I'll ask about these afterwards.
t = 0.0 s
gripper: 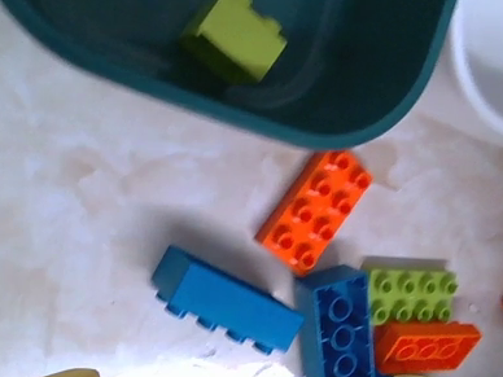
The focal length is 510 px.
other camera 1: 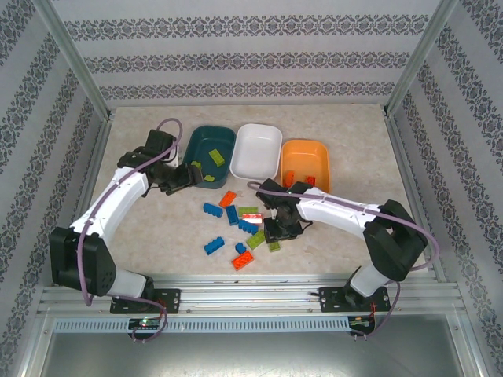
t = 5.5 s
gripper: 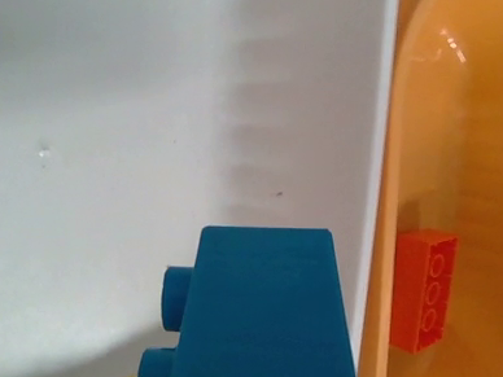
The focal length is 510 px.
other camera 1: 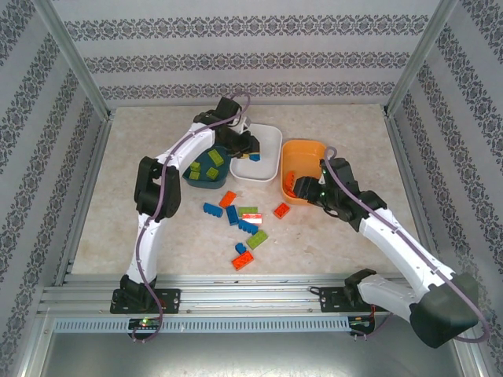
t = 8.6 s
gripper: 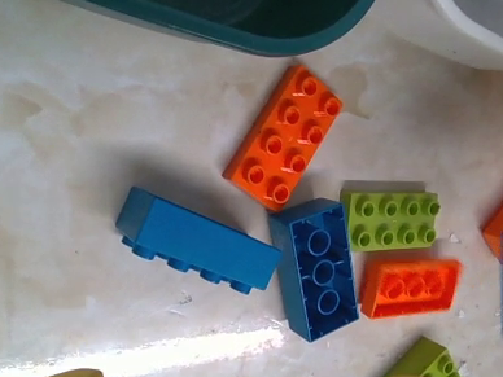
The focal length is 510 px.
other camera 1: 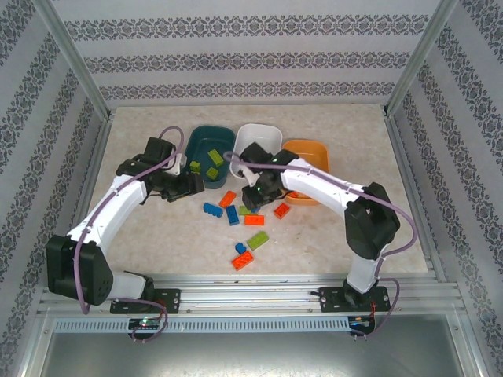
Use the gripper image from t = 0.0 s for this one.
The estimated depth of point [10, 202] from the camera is 20 centimeters.
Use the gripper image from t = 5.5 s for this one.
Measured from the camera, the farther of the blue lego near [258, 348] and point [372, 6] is point [372, 6].
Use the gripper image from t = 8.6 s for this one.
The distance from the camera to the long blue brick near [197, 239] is 20 centimeters.
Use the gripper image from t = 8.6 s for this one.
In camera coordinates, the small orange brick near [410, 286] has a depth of 28 centimeters.
